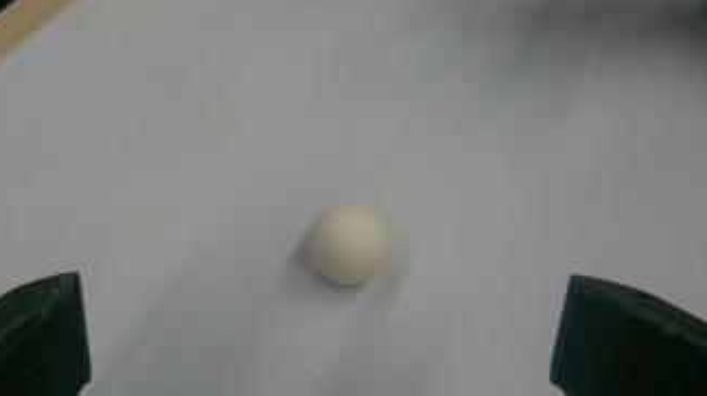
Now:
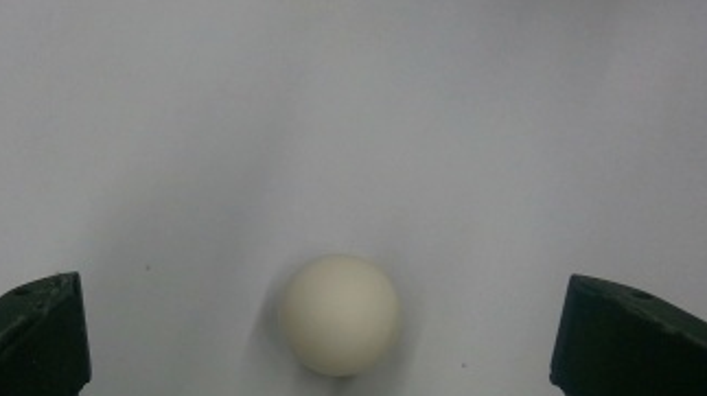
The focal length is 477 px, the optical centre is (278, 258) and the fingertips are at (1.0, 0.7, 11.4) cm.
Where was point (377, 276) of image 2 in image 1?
[378, 218]
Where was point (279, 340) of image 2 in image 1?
[303, 260]
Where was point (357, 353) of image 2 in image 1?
[359, 269]
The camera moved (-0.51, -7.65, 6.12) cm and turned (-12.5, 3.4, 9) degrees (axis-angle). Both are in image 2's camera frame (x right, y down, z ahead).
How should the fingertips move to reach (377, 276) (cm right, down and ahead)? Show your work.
Same point in image 1: (378, 218)
Lens distortion: small
Corrected for the turn = (378, 218) rotated by (12.5, -3.4, -9) degrees = (337, 97)
Disparity in y = 97 − 276 = -179 px
Pixels from centre = 97 − 258 = -161 px
Depth = (focal length × move down − pixels from centre × move ahead) / disparity = (477 × (-7.65) − (-161) × 6.12) / (-179) = (-3649.05 − (-985.32)) / (-179) = -2663.73 / (-179) = 14.9 cm
Right of the camera = (x − centre x) × depth / focal length = (377 − 278) × 14.9 / 477 = 3.1 cm
Down from the camera = (y − centre y) × depth / focal length = (276 − 258) × 14.9 / 477 = 0.6 cm
Offset = (right, down, depth) − fingertips = (3.1, 0.6, 14.9) − (1.0, 0.7, 11.4) = (2.1, -0.1, 3.5) cm
Would the fingertips close on that exact spot? no
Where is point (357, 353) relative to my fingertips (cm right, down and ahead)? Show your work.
Same point in image 1: (359, 269)
Lens distortion: small
Corrected for the turn = (359, 269) rotated by (12.5, -3.4, -9) degrees = (324, 154)
Disparity in y = 154 − 353 = -199 px
Pixels from centre = 154 − 258 = -104 px
Depth = (focal length × move down − pixels from centre × move ahead) / disparity = (477 × (-7.65) − (-104) × 6.12) / (-199) = (-3649.05 − (-636.48)) / (-199) = -3012.57 / (-199) = 15.1 cm
Right of the camera = (x − centre x) × depth / focal length = (357 − 278) × 15.1 / 477 = 2.5 cm
Down from the camera = (y − centre y) × depth / focal length = (353 − 258) × 15.1 / 477 = 3.0 cm
Offset = (right, down, depth) − fingertips = (2.5, 3.0, 15.1) − (1.0, 0.7, 11.4) = (1.5, 2.3, 3.7) cm
Would the fingertips close on that exact spot? no
